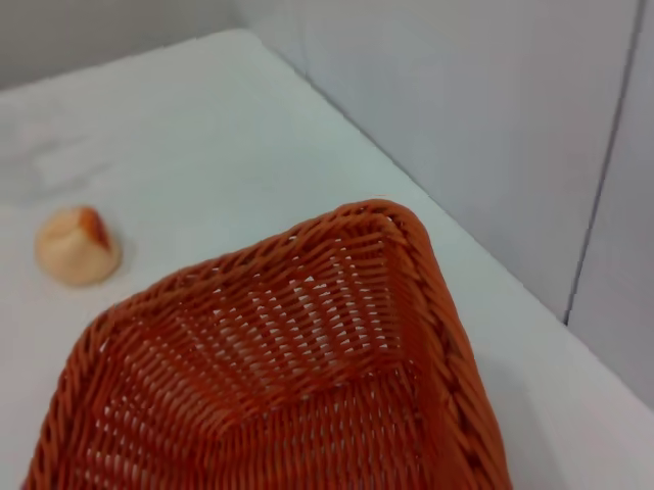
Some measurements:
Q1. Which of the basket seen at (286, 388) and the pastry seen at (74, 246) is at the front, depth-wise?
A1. the basket

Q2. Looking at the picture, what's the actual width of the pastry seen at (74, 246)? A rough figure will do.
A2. 2 in

